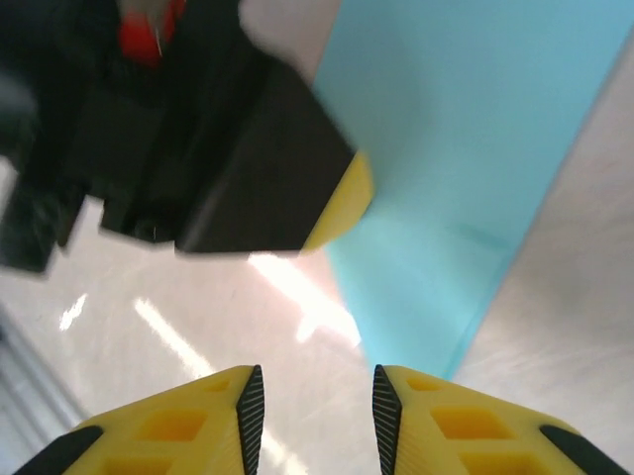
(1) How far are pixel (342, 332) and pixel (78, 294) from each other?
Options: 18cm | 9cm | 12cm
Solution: 18cm
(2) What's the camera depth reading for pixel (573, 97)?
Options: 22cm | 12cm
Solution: 12cm
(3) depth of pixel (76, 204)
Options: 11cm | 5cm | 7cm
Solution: 7cm
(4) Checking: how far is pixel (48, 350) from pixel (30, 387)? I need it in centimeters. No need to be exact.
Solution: 4cm
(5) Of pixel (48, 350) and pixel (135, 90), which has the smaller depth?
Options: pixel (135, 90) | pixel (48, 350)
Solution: pixel (135, 90)
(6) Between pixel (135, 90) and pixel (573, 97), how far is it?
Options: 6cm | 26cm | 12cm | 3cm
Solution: 12cm
